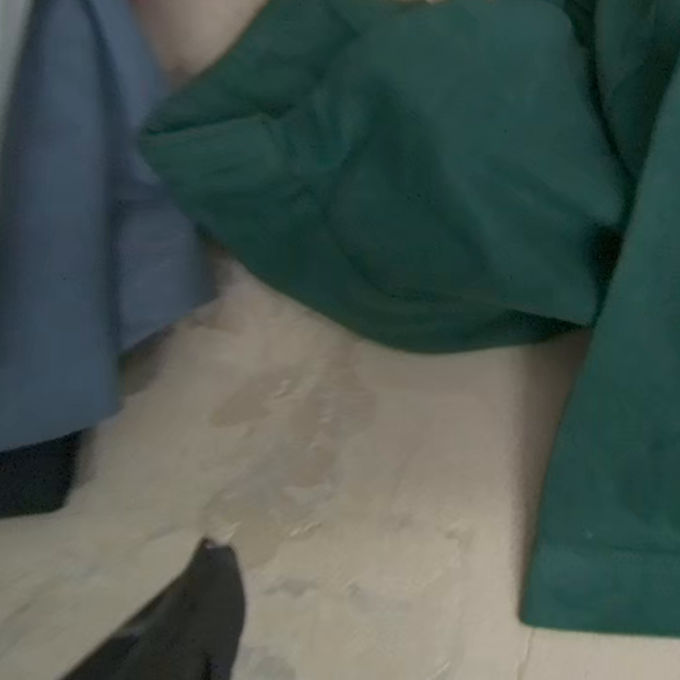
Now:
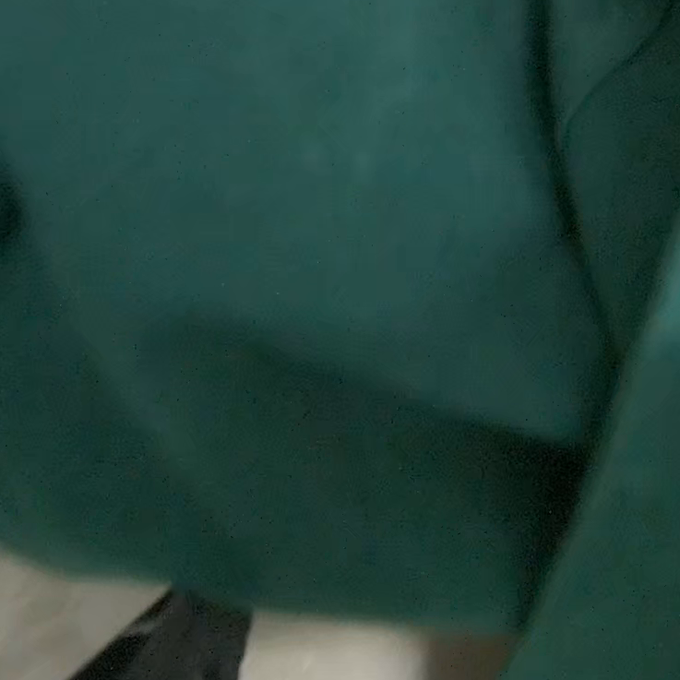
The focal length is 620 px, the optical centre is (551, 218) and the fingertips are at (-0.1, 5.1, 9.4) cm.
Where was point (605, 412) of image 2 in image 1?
[630, 211]
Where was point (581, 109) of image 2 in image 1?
[613, 94]
